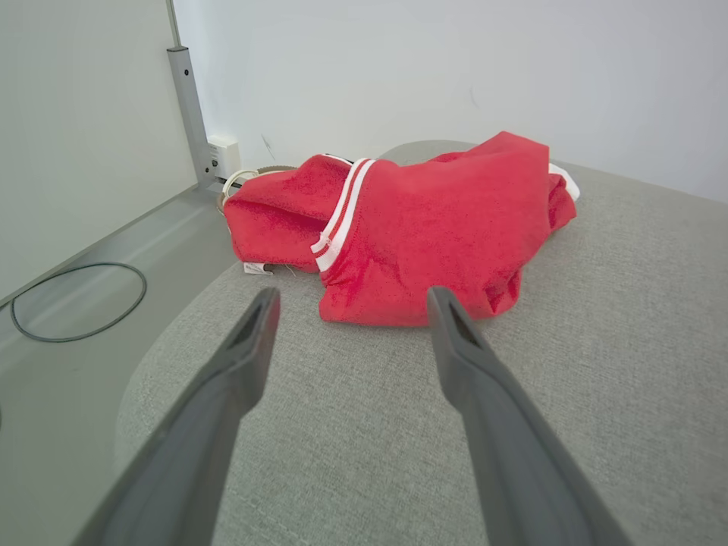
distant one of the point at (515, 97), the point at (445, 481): point at (515, 97)
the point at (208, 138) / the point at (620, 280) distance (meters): 0.868
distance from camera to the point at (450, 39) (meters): 0.554
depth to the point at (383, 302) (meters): 0.210
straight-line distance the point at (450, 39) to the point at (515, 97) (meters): 0.132
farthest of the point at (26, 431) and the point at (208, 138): point at (208, 138)
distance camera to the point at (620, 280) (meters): 0.253
